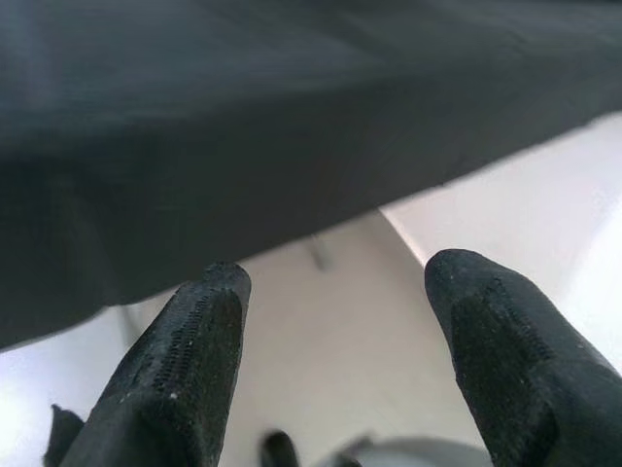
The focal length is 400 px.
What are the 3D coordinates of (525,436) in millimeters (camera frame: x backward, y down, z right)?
(-61, 32, 33)

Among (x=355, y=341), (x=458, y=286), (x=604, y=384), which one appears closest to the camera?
(x=604, y=384)

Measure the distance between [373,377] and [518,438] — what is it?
863 mm

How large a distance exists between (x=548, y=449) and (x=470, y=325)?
2.5 cm

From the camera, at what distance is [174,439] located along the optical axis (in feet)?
0.193

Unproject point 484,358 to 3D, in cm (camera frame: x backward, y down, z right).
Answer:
(-7.3, 2.3, 3.2)

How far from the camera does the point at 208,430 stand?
0.068 m

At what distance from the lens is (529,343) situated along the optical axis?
0.063 metres

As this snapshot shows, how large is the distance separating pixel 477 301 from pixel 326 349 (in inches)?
32.85

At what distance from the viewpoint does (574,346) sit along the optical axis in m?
0.061

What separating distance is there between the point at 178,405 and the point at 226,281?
0.104 feet

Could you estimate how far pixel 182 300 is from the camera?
7.8 centimetres

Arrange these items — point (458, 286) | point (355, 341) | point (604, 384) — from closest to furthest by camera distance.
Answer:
point (604, 384)
point (458, 286)
point (355, 341)

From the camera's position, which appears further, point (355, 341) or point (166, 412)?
point (355, 341)

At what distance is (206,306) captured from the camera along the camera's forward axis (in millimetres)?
77

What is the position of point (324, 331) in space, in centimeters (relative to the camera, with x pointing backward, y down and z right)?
(-89.1, 22.1, 2.1)

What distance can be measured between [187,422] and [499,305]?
2.23 inches

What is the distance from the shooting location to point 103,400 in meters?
0.061

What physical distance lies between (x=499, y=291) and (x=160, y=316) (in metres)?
0.064

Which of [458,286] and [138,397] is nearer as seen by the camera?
[138,397]

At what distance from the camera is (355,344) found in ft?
2.943

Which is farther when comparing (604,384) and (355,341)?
(355,341)

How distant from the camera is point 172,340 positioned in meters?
0.067
